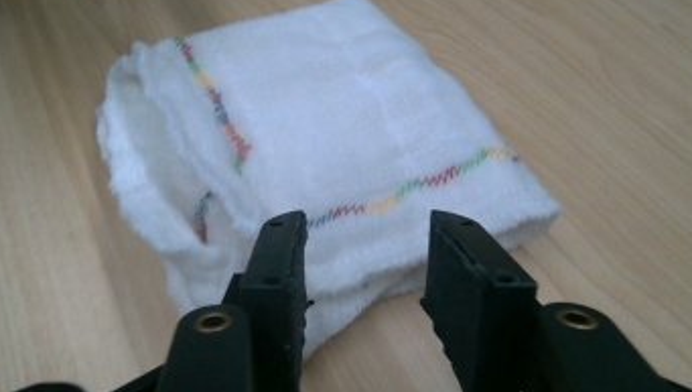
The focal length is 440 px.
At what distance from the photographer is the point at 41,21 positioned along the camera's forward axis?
22.8 cm

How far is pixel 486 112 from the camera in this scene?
22.1 centimetres

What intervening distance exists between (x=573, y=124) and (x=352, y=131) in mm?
124

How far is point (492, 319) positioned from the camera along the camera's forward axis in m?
0.072

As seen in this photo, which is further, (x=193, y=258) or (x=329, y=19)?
(x=329, y=19)

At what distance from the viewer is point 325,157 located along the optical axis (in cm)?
16.1

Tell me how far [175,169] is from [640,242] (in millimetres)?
187

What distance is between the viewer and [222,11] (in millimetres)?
247

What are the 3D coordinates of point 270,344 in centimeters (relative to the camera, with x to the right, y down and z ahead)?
(-1.3, 2.5, 7.2)

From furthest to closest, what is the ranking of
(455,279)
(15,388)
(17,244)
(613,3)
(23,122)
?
(613,3) → (23,122) → (17,244) → (15,388) → (455,279)

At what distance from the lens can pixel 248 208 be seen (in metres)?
0.148

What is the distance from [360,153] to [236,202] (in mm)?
48

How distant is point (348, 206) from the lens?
15.4 cm

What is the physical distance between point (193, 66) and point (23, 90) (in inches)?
3.61

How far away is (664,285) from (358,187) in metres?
0.129

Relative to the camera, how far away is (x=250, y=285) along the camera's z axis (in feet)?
0.234

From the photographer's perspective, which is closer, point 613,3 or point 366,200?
point 366,200

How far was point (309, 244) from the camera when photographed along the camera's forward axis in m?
0.147

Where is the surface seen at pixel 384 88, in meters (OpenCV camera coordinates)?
(0.015, -0.042, 0.175)

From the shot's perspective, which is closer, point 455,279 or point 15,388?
point 455,279

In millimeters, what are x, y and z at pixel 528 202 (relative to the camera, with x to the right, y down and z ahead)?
(65, 2, 161)

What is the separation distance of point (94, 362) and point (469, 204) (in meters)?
0.137

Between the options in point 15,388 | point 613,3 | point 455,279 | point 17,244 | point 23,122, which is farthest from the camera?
point 613,3
